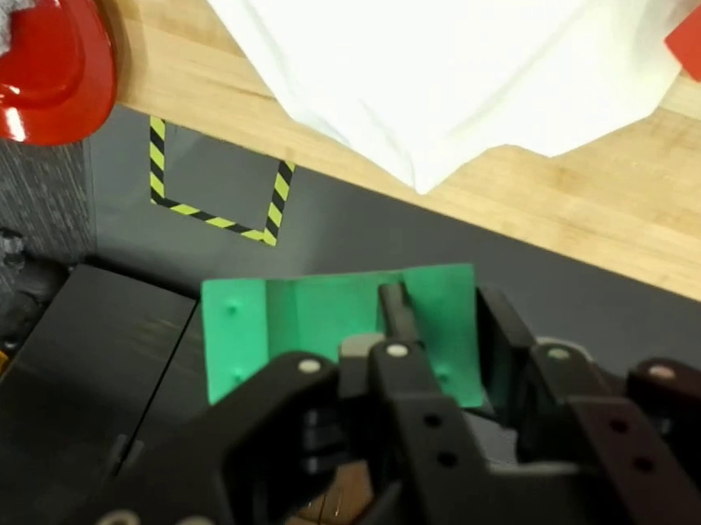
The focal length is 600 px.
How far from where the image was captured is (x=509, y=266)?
81.05 inches

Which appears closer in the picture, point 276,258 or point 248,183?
point 248,183

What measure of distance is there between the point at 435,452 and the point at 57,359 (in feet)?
7.625

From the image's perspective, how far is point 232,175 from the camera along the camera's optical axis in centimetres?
200.8

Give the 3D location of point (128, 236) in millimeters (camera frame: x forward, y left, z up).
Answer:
(2336, 874, 101)

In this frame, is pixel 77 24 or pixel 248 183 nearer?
pixel 77 24

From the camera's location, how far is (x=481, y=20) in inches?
15.49

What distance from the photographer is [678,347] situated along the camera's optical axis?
2.162 metres

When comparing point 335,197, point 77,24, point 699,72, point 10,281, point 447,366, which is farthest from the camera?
point 10,281

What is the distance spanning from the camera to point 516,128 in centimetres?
47.7

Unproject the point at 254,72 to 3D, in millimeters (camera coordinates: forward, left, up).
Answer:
(508, 82, 162)

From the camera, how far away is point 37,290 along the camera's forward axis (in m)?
2.339

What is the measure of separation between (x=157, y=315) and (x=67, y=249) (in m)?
0.471

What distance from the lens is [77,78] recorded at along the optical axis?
53.9 cm

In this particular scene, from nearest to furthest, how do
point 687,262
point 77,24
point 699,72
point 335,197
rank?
point 699,72 → point 77,24 → point 687,262 → point 335,197

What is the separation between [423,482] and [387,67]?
0.373 meters

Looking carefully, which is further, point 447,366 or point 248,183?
point 248,183

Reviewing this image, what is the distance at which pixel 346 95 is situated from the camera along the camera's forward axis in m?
0.442

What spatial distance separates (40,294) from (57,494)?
0.809 m

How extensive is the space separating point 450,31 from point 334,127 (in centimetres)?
12.3

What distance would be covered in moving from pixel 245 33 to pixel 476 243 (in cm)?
164.5

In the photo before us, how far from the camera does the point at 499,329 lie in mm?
146

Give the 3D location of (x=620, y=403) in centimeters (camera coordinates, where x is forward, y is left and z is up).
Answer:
(10.2, -4.5, -2.4)
